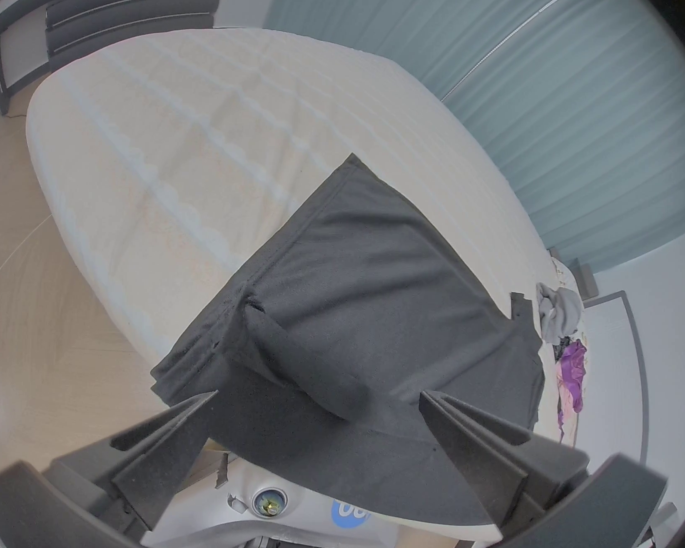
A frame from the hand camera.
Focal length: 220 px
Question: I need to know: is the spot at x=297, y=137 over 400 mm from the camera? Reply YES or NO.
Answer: NO

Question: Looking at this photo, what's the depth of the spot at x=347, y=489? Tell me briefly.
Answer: 121 mm, roughly.

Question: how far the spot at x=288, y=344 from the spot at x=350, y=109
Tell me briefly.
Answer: 377 mm or so.

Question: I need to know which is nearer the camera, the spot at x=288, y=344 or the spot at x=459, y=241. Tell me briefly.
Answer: Closer: the spot at x=288, y=344

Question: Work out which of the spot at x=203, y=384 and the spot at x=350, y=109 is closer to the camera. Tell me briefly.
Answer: the spot at x=203, y=384

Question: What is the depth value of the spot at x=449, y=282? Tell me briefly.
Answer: Estimated at 261 mm.

